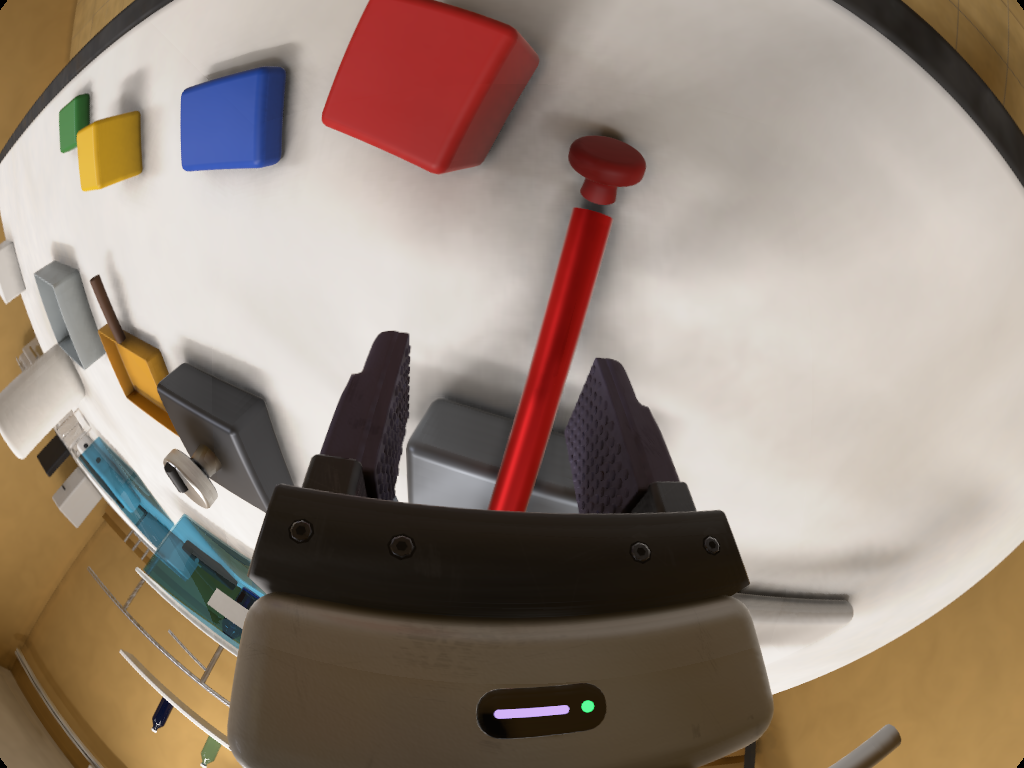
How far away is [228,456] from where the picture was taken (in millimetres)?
286

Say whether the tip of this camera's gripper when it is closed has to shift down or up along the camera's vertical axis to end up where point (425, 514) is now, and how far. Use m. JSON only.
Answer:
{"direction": "down", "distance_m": 0.021}

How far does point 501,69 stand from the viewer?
9.4 cm

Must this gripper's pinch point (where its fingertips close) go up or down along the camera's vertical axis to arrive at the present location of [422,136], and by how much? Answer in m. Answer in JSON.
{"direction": "up", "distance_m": 0.085}

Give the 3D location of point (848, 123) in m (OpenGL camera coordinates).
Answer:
(0.151, 0.117, -0.094)

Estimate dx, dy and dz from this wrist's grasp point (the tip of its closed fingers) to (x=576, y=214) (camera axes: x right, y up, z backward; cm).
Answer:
(3.2, 7.1, -1.4)

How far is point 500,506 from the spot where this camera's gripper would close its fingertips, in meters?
0.07

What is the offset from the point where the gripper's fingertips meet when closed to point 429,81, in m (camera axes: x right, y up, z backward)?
(-0.021, 0.100, 0.036)

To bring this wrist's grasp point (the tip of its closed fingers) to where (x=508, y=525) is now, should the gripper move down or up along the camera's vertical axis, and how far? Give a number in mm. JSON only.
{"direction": "down", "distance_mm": 24}

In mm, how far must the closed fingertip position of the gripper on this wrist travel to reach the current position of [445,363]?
101

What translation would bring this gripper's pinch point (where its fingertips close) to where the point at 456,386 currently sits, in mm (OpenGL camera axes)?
(-29, 0, -102)

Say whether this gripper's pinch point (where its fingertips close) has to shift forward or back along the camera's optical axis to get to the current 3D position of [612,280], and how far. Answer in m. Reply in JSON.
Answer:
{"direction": "forward", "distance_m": 0.042}

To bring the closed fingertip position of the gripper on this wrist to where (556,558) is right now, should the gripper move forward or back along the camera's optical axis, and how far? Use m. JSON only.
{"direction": "back", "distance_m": 0.070}

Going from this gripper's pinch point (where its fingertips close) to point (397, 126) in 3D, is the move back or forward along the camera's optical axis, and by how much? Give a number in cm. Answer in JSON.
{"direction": "back", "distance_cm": 2.5}

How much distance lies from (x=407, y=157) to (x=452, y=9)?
0.06 m

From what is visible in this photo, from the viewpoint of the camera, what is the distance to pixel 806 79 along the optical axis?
0.09 m

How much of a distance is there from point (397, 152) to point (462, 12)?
0.181 feet

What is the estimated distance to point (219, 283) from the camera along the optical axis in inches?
9.15

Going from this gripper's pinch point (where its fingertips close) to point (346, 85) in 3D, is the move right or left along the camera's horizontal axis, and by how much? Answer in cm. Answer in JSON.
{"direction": "left", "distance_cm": 5.4}

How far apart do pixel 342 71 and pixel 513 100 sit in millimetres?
69
